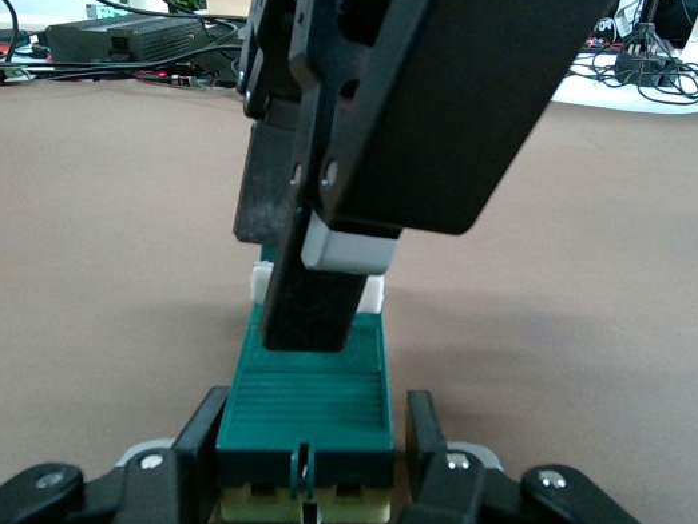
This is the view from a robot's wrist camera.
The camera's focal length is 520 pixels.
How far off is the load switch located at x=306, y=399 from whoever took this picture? 5.3 in
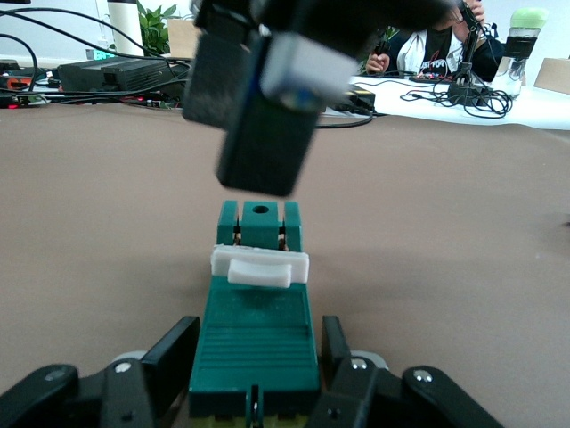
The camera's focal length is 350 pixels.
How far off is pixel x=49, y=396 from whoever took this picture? 3.8 in
